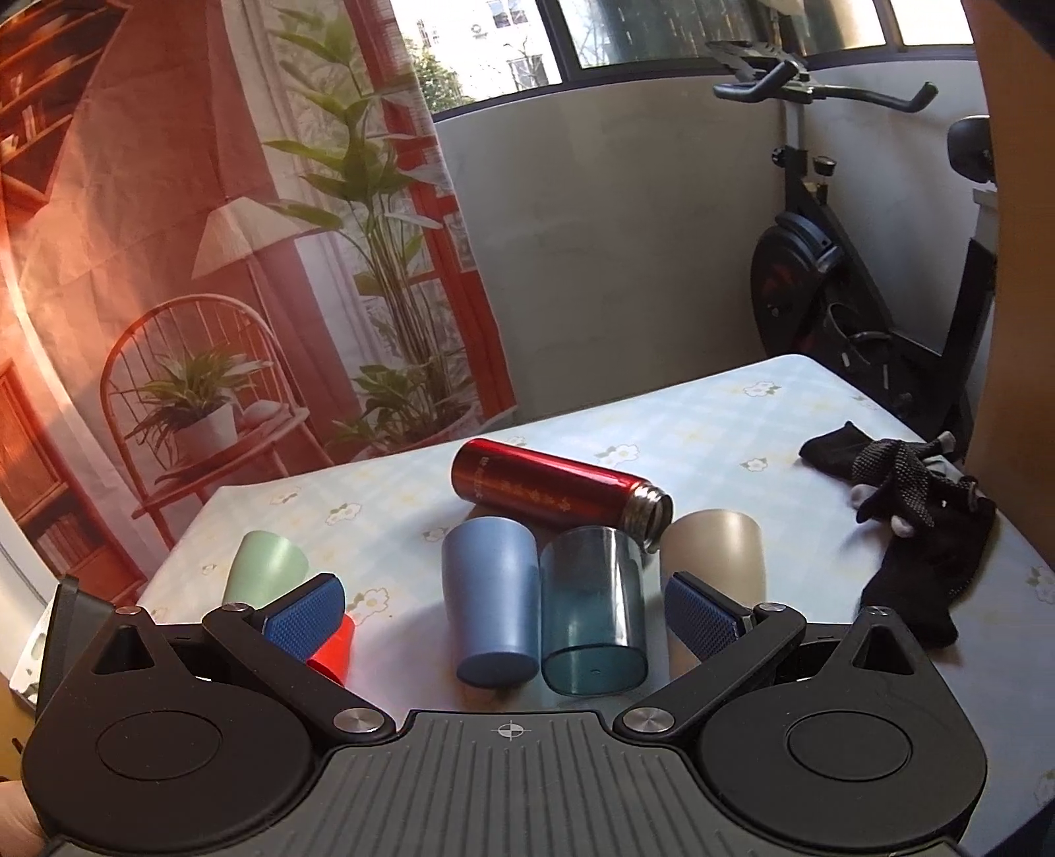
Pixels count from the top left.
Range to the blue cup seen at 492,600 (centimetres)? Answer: Its depth is about 28.9 cm.
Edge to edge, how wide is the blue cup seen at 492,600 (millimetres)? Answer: Somewhere near 61 mm.
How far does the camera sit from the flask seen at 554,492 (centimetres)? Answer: About 36.9 cm from the camera.
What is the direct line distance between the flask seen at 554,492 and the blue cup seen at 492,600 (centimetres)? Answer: Straight line: 11.0 cm.
